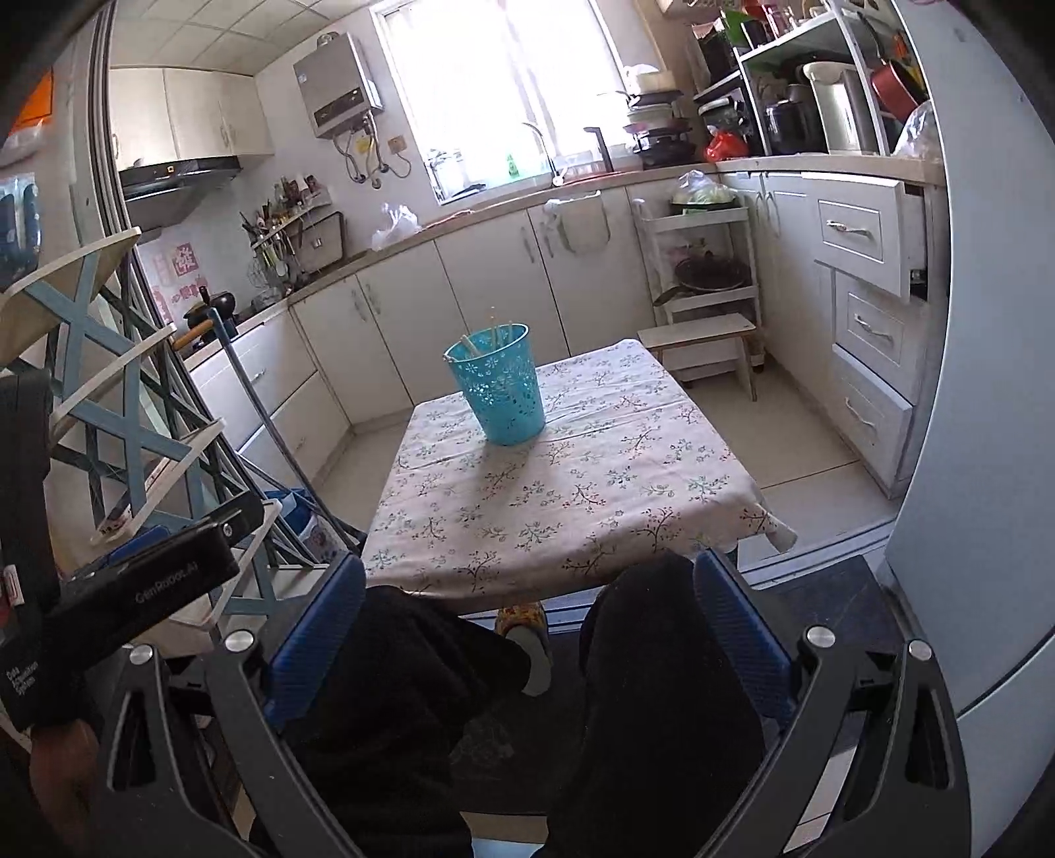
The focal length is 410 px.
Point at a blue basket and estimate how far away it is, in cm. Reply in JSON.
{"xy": [500, 383], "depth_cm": 58.0}
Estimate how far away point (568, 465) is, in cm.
55.9
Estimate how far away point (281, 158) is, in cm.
154.1
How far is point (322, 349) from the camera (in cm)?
167.5
